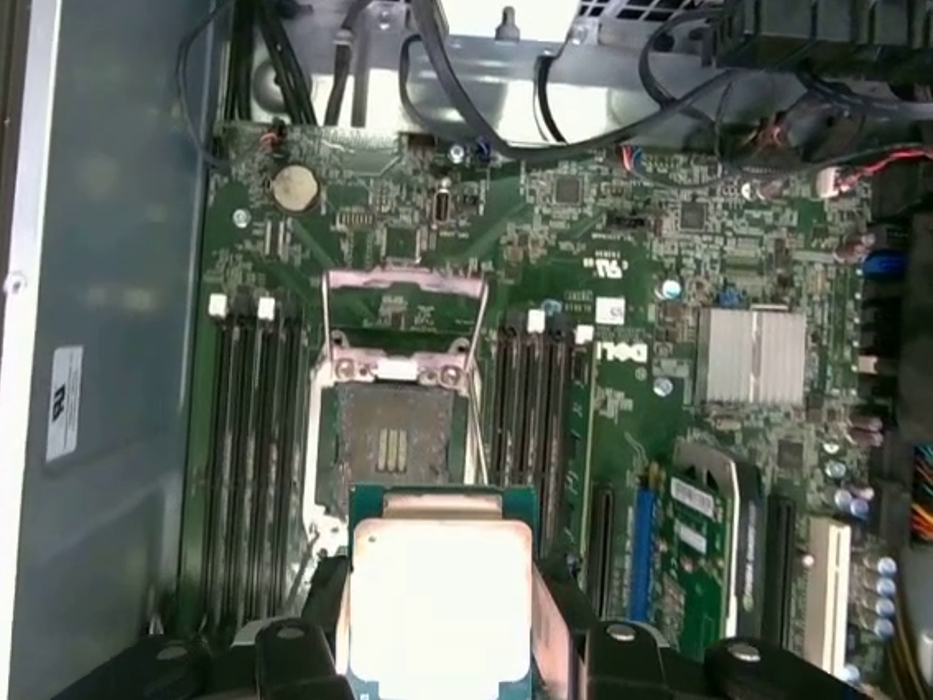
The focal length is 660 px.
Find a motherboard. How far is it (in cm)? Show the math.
Position in the image: (427, 312)
Opposite edges: (192, 373), (870, 424)
Size in the image = sqrt((870 - 192)**2 + (424 - 373)**2) = 680 px
Physical size ~ 30.5 cm
Distance from the camera = focal length * physical size / size in the image = 660 * 30.5 / 680 = 29.6 cm
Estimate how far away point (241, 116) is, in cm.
30.8
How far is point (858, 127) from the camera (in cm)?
29.2
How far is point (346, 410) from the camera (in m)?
0.289
